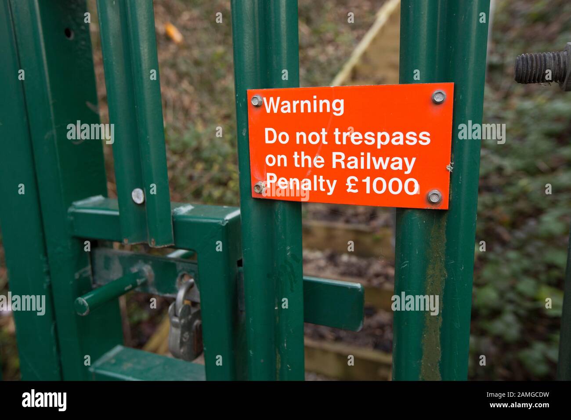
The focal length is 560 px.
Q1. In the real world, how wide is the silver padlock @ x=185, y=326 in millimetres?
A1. 45 mm

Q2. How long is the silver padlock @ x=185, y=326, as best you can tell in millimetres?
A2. 109 mm

